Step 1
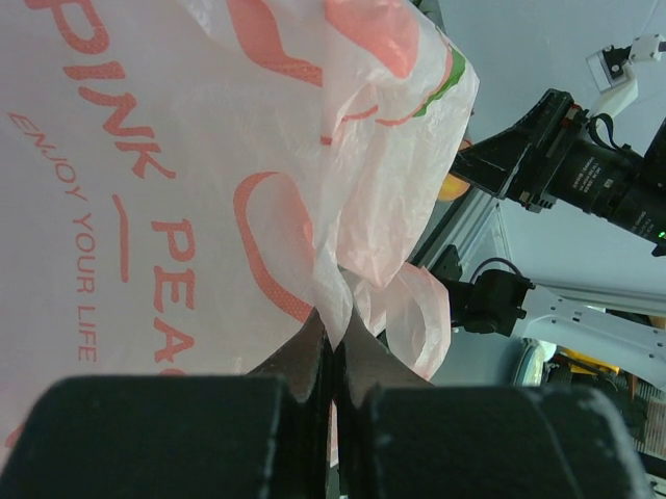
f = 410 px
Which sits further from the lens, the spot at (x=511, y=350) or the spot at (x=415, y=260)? the spot at (x=511, y=350)
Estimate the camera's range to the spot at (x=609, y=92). 36.2 cm
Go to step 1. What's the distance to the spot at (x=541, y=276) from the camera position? 91.3 cm
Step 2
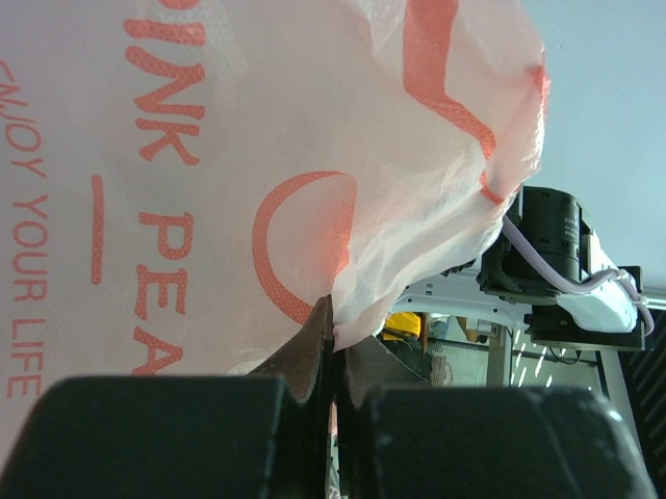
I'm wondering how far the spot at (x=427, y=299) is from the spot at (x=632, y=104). 45.2 cm
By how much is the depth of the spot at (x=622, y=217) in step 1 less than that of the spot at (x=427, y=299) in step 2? 18.6 cm
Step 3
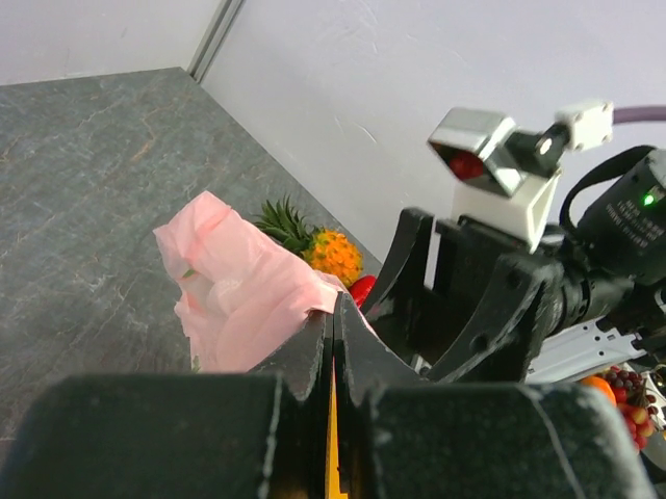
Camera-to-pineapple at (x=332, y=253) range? 61.4 cm
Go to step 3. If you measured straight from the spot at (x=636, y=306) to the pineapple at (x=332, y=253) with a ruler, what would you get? 40.5 cm
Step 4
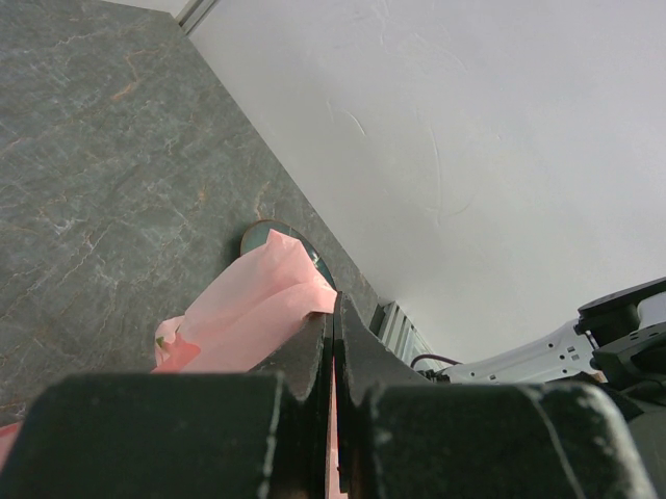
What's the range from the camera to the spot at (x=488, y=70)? 69.4 cm
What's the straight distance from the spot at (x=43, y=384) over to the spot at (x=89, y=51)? 44.8 cm
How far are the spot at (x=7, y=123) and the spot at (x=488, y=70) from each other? 68.2 cm
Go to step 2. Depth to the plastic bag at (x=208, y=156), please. 17.5 cm
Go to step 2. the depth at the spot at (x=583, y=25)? 57.1 cm
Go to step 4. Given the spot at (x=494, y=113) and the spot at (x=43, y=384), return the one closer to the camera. the spot at (x=43, y=384)
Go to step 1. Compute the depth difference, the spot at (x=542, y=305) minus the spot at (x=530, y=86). -11.4 cm
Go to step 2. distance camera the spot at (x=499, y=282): 30.1 cm
